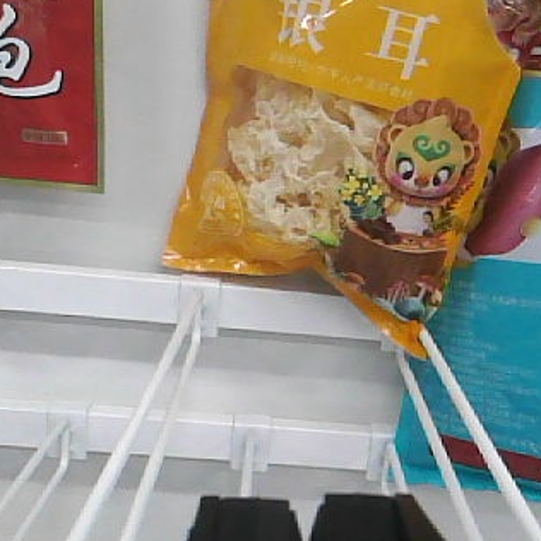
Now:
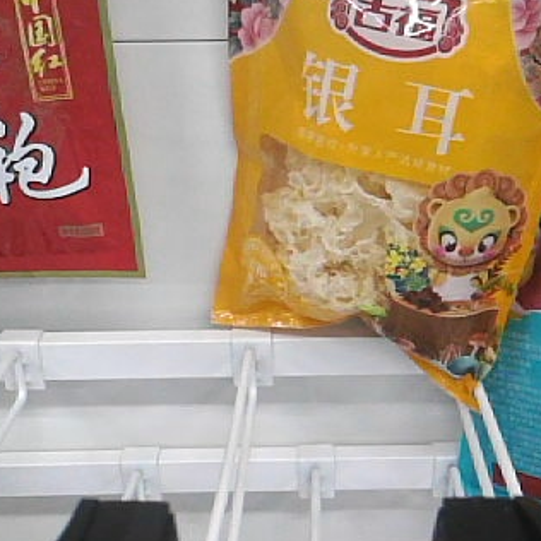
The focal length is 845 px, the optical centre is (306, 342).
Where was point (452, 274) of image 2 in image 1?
[407, 204]
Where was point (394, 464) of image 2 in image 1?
[330, 438]
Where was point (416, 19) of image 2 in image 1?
out of view
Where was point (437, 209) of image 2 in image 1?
[397, 135]
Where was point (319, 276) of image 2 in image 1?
[276, 207]
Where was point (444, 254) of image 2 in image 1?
[400, 182]
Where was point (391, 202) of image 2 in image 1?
[353, 130]
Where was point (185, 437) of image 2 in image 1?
[119, 396]
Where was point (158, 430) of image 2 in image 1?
[91, 385]
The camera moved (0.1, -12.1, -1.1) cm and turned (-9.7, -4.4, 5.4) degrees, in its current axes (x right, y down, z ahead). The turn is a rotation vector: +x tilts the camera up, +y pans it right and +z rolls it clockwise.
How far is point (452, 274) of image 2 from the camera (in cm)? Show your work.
Same point in image 1: (407, 204)
Lens distortion: small
With the camera's turn undone = (407, 204) rotated by (9.7, 4.4, -5.4) degrees = (458, 36)
Parallax in y = 36 - 274 = -238 px
Pixels from centre = 36 - 342 = -306 px
Depth = (focal length * move down - pixels from centre * move ahead) / parallax = (845 * (-12.1) - (-306) * (-1.1)) / (-238) = (-10224.5 - 336.6) / (-238) = -10561.1 / (-238) = 44.4 cm
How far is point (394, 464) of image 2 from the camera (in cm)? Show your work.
Same point in image 1: (330, 438)
Lens distortion: small
With the camera's turn undone = (330, 438) rotated by (9.7, 4.4, -5.4) degrees = (397, 289)
Parallax in y = 289 - 464 = -175 px
Pixels from centre = 289 - 342 = -53 px
Depth = (focal length * move down - pixels from centre * move ahead) / parallax = (845 * (-12.1) - (-53) * (-1.1)) / (-175) = (-10224.5 - 58.3) / (-175) = -10282.8 / (-175) = 58.8 cm
